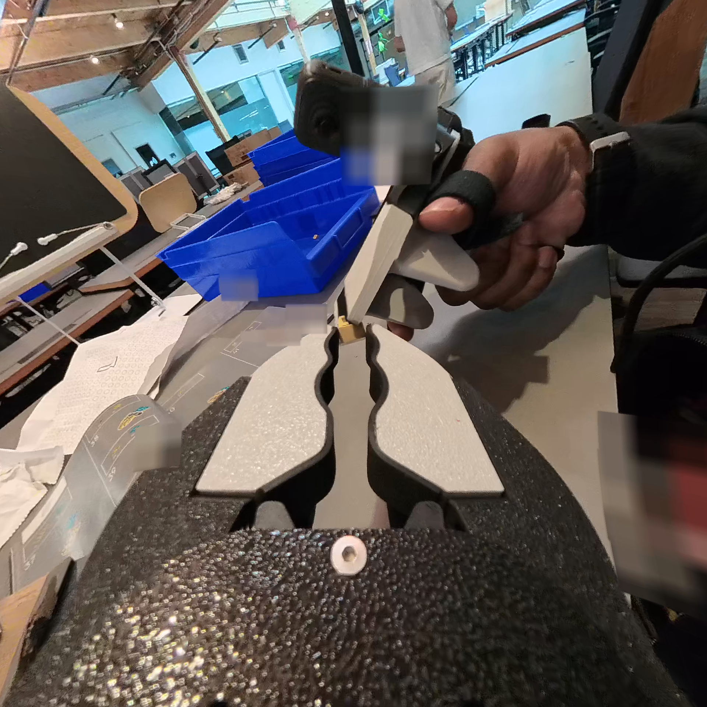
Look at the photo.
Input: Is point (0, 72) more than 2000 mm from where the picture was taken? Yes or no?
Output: yes
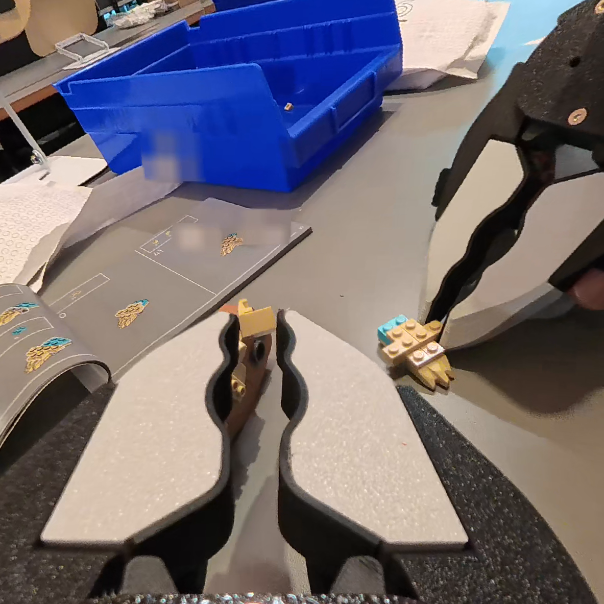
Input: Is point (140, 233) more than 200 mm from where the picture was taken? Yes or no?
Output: yes
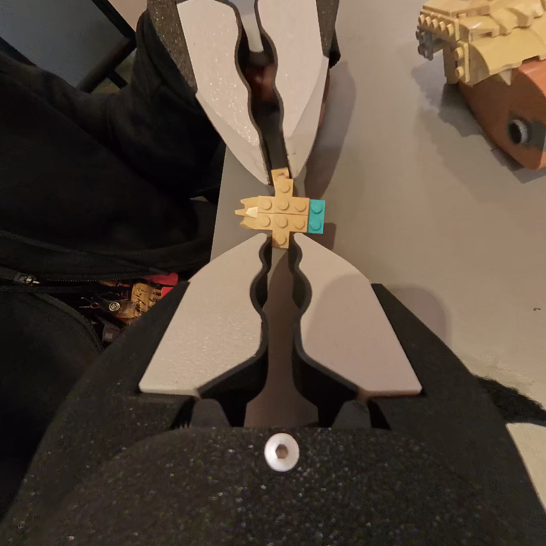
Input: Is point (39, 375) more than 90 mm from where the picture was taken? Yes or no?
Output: yes
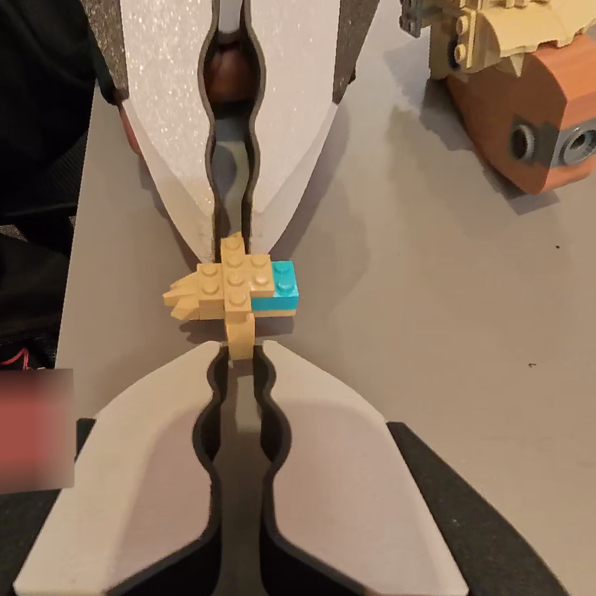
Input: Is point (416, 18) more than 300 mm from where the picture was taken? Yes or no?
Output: no
